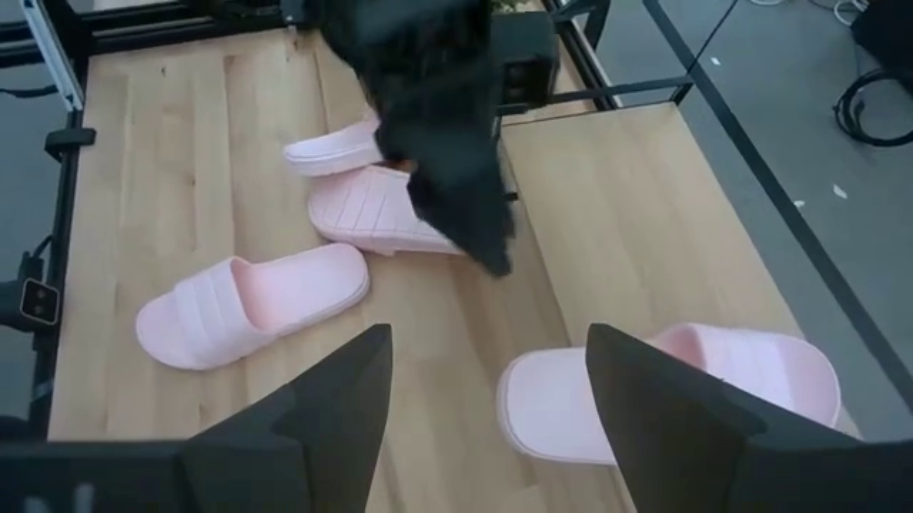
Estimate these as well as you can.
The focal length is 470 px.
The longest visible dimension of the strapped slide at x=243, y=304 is twenty-four centimetres.
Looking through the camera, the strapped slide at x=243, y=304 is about forty-eight centimetres away.
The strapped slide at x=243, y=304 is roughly ten centimetres across.
